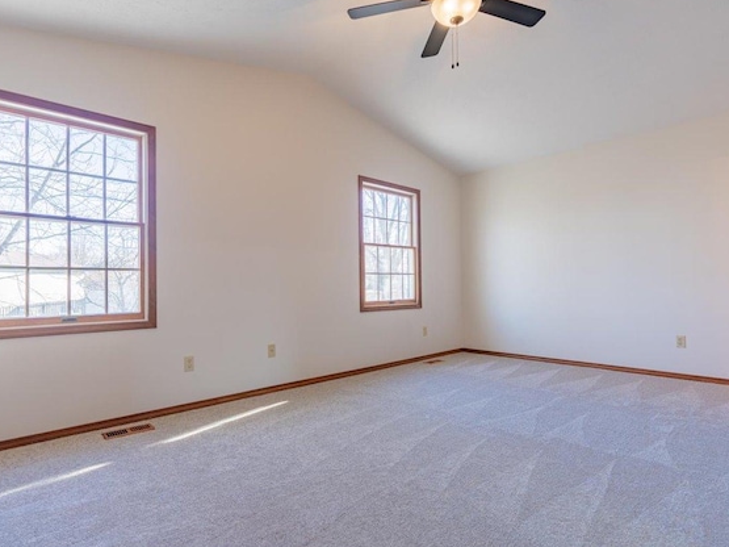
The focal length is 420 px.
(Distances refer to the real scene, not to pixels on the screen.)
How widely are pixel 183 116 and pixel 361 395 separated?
9.12 feet

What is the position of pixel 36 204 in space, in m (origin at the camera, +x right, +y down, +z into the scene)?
(-2.19, -0.46, 2.74)

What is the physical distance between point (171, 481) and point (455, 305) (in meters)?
4.46

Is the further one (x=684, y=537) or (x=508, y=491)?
(x=508, y=491)

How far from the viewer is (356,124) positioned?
468cm

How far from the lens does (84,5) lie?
2.53m

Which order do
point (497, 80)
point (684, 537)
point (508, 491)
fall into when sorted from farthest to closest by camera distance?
point (497, 80) > point (508, 491) > point (684, 537)

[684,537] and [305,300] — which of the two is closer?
[684,537]

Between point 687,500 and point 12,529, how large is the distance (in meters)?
2.89

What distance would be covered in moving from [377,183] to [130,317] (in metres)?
2.97

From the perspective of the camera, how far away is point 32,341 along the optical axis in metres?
2.65

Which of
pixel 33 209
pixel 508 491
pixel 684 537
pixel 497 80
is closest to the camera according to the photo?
pixel 684 537

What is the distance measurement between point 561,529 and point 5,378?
3.16m

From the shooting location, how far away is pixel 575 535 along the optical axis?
1.62m

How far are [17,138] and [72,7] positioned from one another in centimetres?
91

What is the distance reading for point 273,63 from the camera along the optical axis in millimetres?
3759

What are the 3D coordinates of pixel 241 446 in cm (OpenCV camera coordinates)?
(-76, 106, 255)

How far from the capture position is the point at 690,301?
4.13 meters

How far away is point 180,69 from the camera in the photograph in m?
3.36

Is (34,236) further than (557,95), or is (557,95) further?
(557,95)

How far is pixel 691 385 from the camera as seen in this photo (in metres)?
3.86

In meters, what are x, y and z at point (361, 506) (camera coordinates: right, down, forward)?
(-0.01, 1.03, 1.84)

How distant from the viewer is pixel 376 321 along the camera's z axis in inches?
189
